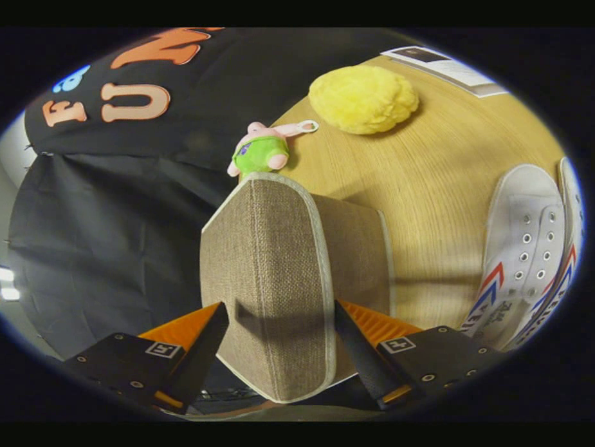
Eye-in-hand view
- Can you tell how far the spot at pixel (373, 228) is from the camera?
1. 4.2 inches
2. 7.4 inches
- 2. 7.4 inches
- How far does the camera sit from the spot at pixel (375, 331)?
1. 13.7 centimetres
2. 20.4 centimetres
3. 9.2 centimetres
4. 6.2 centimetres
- 3. 9.2 centimetres
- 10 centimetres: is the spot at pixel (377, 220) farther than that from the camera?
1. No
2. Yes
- 2. Yes
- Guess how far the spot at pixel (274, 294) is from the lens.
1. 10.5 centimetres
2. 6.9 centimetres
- 1. 10.5 centimetres
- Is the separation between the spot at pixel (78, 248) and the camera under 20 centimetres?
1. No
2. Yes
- 1. No
